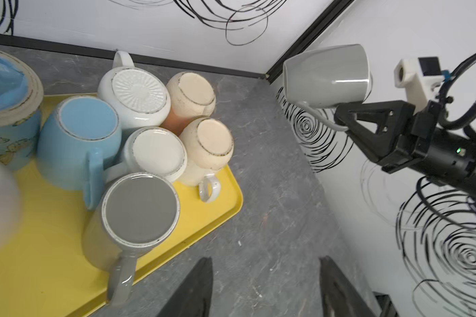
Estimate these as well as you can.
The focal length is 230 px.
As seen in the picture, which way should the gripper move horizontally to make room between itself and the yellow tray located at x=28, y=291?
right
Does the light blue mug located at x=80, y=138 lie more than 10 cm away from the gripper's fingertips in a direct line?
yes
up or down in the image to move the gripper away from the yellow tray located at x=28, y=291?
up
If the camera-carrying gripper advances 4 cm, do the fingertips travel past the point even with the yellow tray located at x=28, y=291?
no
